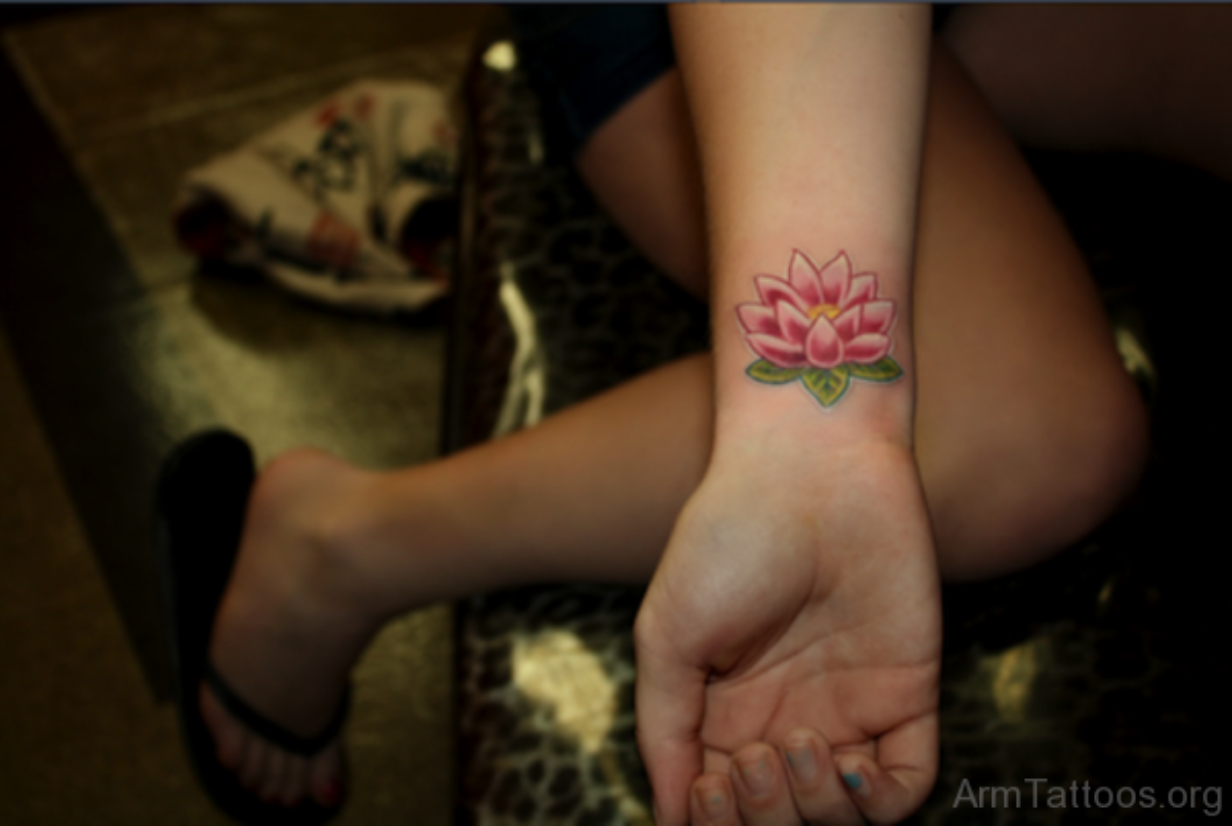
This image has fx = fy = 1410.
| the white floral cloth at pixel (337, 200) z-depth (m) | 0.945 |
